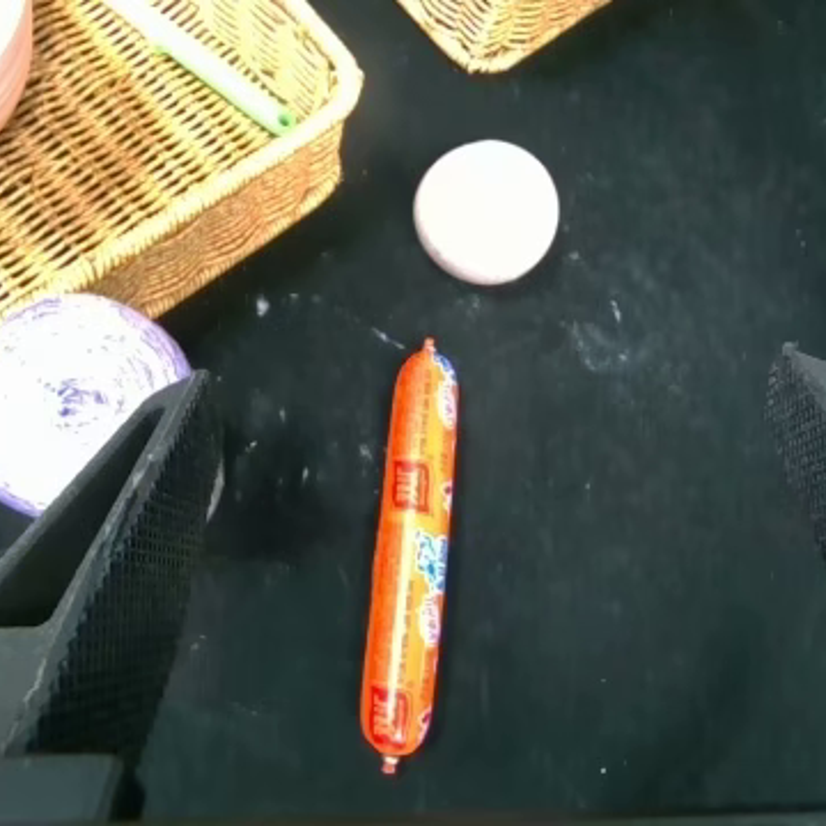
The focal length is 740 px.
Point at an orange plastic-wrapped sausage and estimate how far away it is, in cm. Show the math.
Location: (398, 680)
Edge pixels: (390, 772), (433, 343)
Apparent size = √((433 − 390)² + (772 − 343)²) = 431 px
True size ≈ 17.7 cm
Depth = focal length × true size ÷ apparent size = 740 × 17.7 ÷ 431 = 30.4 cm
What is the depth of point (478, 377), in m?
0.355
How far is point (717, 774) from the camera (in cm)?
32.5
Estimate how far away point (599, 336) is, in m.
0.377
